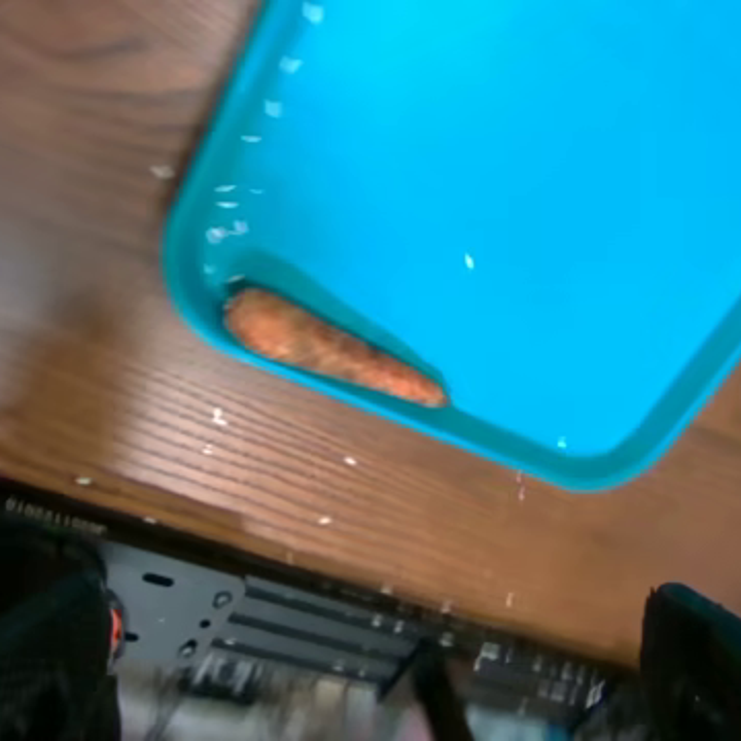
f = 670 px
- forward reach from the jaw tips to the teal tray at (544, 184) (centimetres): 24.3
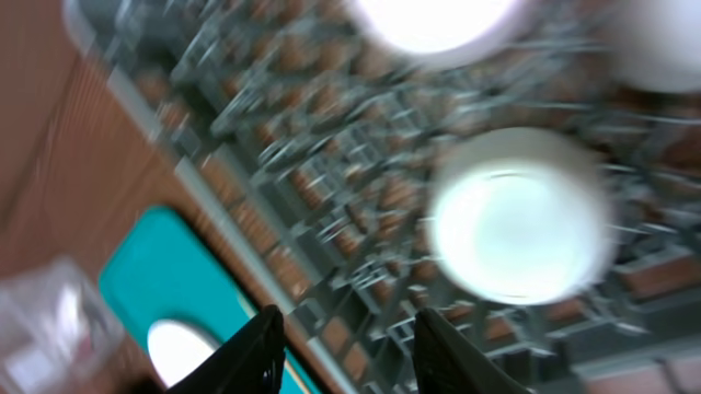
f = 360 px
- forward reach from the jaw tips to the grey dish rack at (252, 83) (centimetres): 29.4
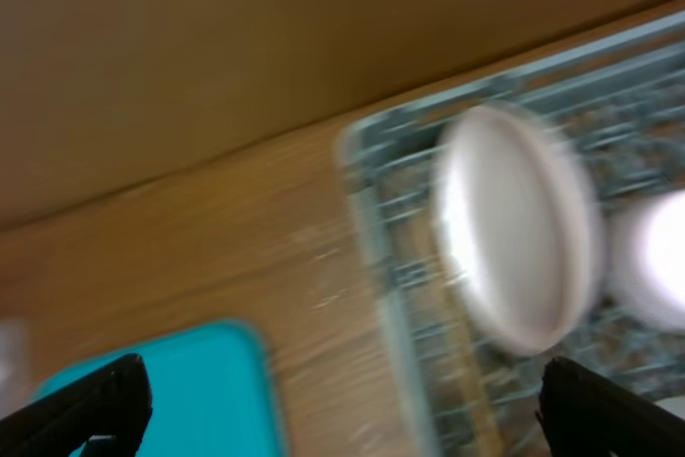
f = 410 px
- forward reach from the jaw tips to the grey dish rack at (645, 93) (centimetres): 34.2
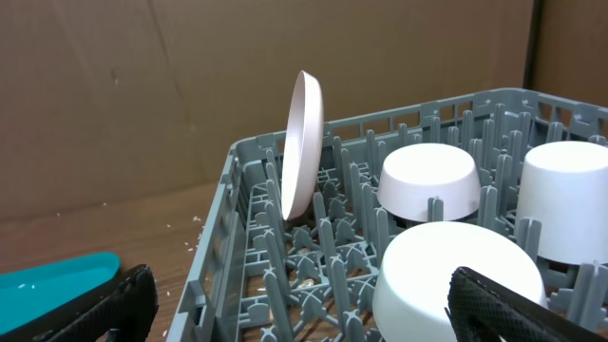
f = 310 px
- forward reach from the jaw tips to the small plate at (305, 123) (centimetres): 22.1
